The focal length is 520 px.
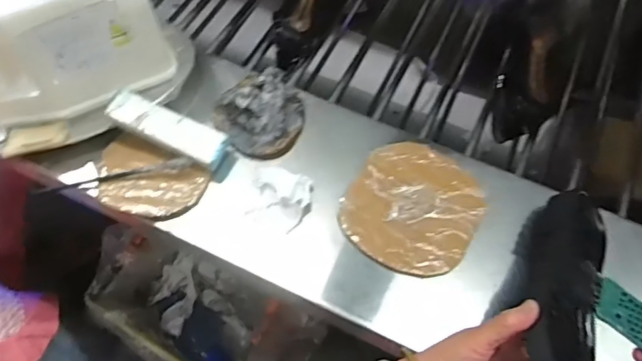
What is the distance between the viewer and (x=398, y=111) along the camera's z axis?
966 mm

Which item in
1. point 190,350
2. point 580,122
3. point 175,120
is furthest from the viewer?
point 580,122

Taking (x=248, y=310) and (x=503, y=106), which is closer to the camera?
(x=503, y=106)

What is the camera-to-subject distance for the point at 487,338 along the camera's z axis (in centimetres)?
43.9

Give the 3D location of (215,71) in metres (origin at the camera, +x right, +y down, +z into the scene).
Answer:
(-0.145, -0.149, 0.711)

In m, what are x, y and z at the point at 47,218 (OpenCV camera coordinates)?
(-0.534, 0.075, 1.014)

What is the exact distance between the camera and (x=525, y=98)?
2.166 feet

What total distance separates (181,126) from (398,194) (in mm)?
260

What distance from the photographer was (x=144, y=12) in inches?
22.12

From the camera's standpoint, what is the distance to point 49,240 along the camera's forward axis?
3.347 feet

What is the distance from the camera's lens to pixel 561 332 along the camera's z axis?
0.461m

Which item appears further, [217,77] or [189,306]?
[189,306]

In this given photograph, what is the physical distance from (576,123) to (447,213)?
0.604 meters

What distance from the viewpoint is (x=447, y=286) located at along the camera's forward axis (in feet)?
2.934

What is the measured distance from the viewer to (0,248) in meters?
0.974

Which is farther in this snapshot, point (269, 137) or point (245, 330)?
point (245, 330)

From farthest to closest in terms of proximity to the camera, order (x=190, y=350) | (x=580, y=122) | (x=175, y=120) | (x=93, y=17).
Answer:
(x=580, y=122) → (x=190, y=350) → (x=175, y=120) → (x=93, y=17)

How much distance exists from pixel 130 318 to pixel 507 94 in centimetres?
69.0

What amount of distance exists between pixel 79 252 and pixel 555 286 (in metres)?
0.889

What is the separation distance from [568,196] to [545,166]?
1.426ft

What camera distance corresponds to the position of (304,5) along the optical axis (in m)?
0.727

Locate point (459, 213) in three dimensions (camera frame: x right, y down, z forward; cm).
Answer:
(15.2, 3.6, 56.8)

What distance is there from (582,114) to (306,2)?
615mm
